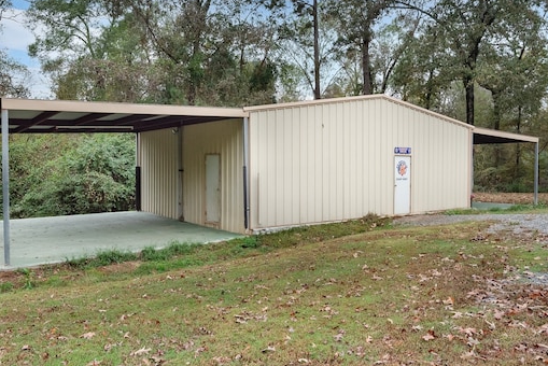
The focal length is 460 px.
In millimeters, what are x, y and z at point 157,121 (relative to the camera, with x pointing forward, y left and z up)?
(10983, 2827, 1507)

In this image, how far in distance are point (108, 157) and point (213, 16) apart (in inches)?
368

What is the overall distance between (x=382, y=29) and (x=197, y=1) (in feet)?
33.9

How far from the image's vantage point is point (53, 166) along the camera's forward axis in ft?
47.8

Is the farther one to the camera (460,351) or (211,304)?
(211,304)

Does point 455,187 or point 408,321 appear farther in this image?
point 455,187

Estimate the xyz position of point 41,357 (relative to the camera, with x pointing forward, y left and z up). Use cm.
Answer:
(334, 169, -127)

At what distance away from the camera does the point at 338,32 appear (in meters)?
23.3

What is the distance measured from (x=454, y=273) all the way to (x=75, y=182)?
1203 cm

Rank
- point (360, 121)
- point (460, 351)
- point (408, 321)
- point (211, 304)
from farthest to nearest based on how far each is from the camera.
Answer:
point (360, 121)
point (211, 304)
point (408, 321)
point (460, 351)

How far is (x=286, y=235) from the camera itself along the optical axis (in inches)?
358

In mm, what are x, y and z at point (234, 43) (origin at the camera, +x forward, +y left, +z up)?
(20497, 1814, 6345)

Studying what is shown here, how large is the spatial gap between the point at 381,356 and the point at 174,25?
19955mm

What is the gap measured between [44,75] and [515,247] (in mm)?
21511

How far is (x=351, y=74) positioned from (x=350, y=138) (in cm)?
1887

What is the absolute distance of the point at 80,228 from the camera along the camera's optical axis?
10.3 meters

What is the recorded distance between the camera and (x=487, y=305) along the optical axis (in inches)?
161

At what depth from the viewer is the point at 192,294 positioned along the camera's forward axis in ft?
16.5

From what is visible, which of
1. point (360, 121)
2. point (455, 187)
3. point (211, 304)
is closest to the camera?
point (211, 304)

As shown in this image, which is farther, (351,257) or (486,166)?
(486,166)

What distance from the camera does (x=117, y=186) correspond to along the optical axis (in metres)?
14.4

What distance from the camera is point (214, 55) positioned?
20.4m

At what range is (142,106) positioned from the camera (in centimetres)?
766
